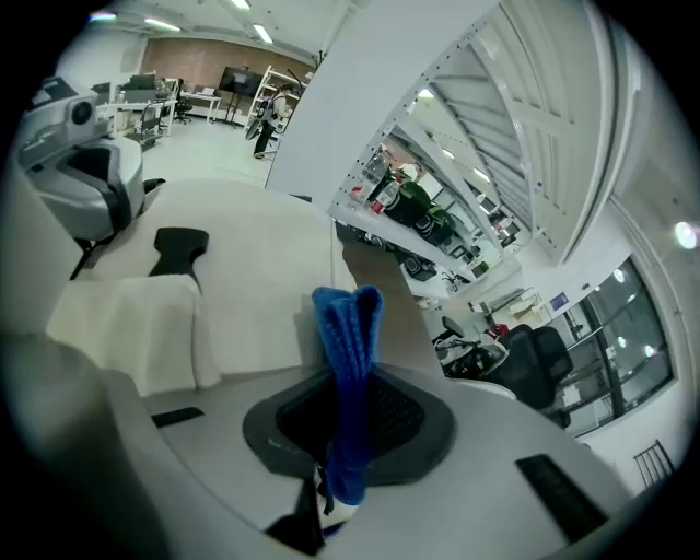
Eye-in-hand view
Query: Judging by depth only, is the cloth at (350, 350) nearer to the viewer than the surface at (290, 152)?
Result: Yes.
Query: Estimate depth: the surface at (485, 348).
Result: Approx. 691 mm.
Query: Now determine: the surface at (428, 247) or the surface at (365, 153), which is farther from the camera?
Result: The surface at (428, 247).
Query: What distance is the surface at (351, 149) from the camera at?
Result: Approx. 387 mm.
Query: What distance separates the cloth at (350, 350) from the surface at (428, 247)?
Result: Approx. 1200 mm.
